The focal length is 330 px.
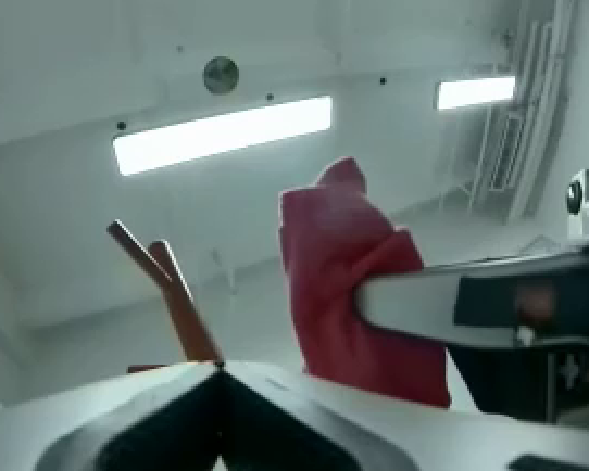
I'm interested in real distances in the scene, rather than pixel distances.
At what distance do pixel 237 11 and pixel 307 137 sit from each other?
0.91 m

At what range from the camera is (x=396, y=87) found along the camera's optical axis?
2322 mm

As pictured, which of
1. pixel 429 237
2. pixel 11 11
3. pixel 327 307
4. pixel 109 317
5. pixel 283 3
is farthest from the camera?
pixel 429 237

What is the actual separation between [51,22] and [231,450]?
5.568 feet

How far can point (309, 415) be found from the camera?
0.249 ft

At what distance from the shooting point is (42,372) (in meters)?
1.74

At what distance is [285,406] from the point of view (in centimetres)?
7.9

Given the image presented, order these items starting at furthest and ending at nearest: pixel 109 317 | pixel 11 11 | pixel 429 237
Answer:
pixel 429 237, pixel 109 317, pixel 11 11

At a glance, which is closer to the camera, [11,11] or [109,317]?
[11,11]

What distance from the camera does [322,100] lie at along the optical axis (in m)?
1.50

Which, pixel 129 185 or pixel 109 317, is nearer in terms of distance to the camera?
pixel 129 185

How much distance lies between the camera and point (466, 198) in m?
3.40

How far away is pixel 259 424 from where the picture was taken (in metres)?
0.09

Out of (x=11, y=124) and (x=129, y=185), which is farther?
(x=129, y=185)

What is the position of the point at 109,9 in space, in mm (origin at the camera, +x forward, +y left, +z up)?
(1123, 790, 1041)

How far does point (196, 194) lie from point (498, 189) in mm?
3060

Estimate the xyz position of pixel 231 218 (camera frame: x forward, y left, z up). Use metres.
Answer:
(2.172, 0.419, 0.115)

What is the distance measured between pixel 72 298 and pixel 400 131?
108.76 inches

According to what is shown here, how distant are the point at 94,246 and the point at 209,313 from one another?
95.8 centimetres

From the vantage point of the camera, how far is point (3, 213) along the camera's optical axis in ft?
4.39

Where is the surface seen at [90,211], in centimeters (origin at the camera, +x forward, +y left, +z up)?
(162.8, 116.1, 12.8)

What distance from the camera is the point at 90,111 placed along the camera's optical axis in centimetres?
129.8

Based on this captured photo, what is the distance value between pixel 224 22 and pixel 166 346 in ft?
6.79
